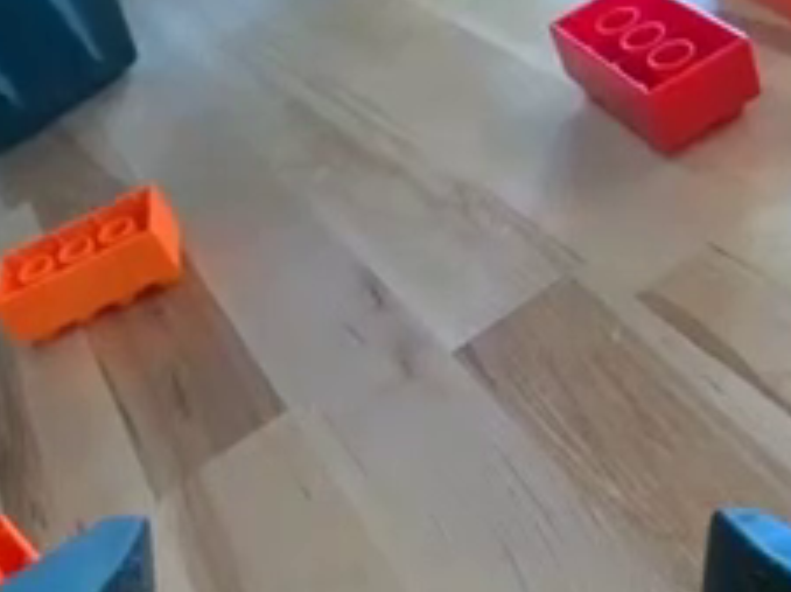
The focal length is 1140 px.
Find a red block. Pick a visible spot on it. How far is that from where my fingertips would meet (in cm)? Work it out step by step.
Where the fingertips would meet: at (443, 554), depth ≈ 10.9 cm
Red block: at (656, 57), depth ≈ 32.3 cm
Forward = object depth − fingertip depth = 32.3 − 10.9 = 21.4 cm
Right of the fingertips ≈ 8.2 cm
Down from the fingertips ≈ -10.5 cm
Total distance = √(forward² + right² + down²) = √(21.4² + 8.2² + (-10.5)²) = 25.2 cm
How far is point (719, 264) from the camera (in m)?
0.282
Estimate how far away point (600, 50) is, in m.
0.338
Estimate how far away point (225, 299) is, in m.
0.367
